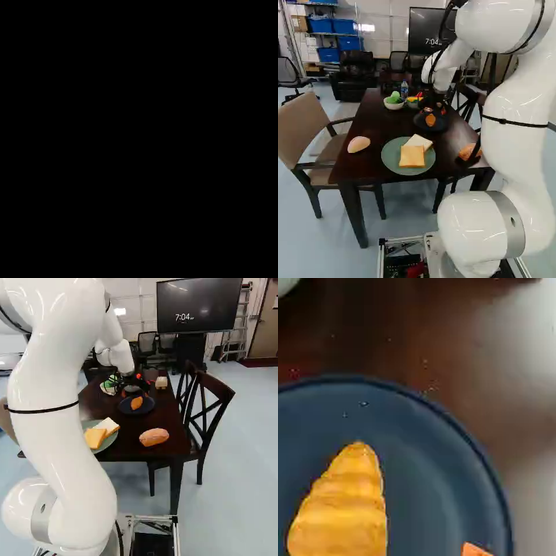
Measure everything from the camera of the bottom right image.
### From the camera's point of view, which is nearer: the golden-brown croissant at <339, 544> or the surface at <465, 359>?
the golden-brown croissant at <339, 544>

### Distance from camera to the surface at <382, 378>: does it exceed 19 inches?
no

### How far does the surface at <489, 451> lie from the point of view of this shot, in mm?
about 278 millimeters

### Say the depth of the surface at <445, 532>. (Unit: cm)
about 24.4 centimeters

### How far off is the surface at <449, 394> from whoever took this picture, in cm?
about 28.6 centimeters

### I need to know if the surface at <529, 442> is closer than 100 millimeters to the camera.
no

